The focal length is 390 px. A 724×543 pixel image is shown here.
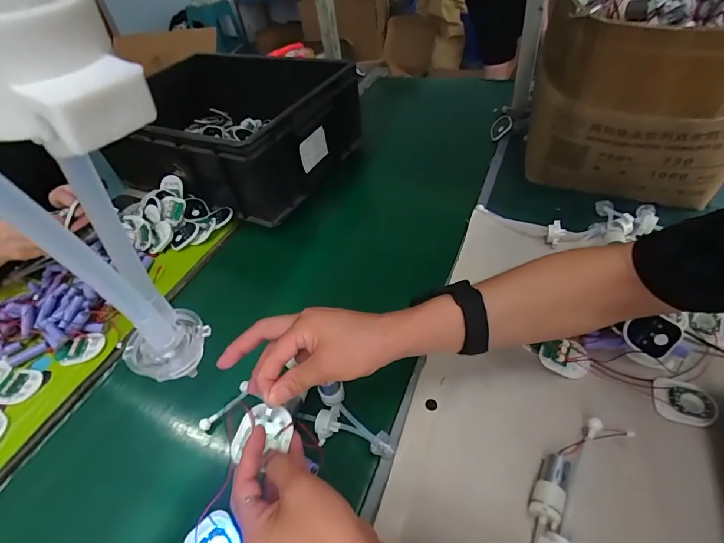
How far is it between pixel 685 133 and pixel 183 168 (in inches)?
31.96

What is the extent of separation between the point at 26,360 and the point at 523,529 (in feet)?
2.24

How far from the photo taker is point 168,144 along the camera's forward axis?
69.4 centimetres

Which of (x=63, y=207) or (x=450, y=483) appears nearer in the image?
(x=450, y=483)

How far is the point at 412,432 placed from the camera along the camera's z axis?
0.44m

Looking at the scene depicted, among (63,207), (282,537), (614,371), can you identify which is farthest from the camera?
(63,207)

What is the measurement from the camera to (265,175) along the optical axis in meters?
0.69

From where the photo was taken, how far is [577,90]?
1.718 ft

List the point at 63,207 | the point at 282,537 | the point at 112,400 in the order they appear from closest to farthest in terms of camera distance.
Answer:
the point at 282,537 < the point at 112,400 < the point at 63,207

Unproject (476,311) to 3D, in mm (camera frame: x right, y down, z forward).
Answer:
(109, 37, 373)

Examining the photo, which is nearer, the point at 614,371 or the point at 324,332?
the point at 324,332

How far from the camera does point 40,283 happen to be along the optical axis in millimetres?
694

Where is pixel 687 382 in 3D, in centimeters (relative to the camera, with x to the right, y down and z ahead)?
(36.6, 12.5, 44.4)

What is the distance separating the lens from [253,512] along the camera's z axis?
0.989 feet

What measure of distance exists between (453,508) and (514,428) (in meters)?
0.11

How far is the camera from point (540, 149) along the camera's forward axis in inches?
25.21

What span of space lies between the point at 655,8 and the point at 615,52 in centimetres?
13.5

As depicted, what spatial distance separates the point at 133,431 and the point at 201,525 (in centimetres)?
21.2

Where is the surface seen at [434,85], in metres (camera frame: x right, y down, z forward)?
(0.196, -0.504, 1.061)

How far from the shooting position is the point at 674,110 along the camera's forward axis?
489mm

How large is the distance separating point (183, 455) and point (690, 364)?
0.67 metres

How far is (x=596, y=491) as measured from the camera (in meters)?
0.39
